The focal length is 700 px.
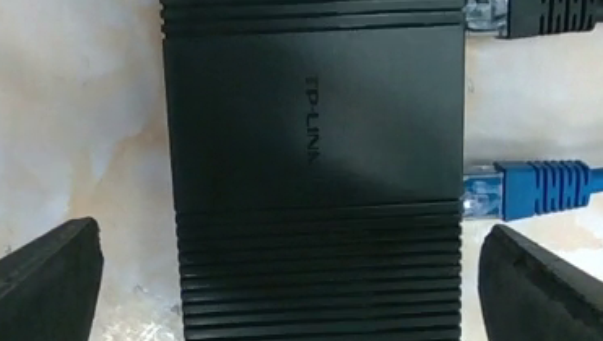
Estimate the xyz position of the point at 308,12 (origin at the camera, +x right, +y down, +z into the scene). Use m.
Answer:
(0.001, -0.033, 0.147)

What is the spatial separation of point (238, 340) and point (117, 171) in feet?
0.177

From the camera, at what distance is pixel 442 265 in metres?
0.163

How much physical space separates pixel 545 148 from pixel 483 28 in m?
0.041

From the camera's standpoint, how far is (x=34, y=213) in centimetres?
18.2

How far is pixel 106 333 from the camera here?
19.1 cm

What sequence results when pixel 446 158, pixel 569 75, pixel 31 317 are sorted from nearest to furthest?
pixel 31 317
pixel 446 158
pixel 569 75

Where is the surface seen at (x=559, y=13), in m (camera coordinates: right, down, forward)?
(0.060, -0.037, 0.164)

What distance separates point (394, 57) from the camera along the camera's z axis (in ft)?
0.496

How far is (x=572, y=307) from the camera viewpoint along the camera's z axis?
10.0 centimetres

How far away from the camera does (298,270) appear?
6.33 inches

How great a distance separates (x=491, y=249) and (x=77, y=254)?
0.081 m

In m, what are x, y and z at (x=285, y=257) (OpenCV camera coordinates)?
(-0.004, 0.020, 0.160)

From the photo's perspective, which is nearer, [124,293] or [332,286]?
[332,286]

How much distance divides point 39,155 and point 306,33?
0.079 meters

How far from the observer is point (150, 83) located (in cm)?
17.6

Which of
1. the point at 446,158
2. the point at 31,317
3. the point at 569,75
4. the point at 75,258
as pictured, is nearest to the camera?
the point at 31,317

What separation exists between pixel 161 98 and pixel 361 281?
0.067 m

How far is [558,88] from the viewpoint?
18.1 centimetres

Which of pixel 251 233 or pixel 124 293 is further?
pixel 124 293

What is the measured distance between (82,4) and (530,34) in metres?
0.108

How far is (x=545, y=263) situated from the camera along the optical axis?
11.6 cm
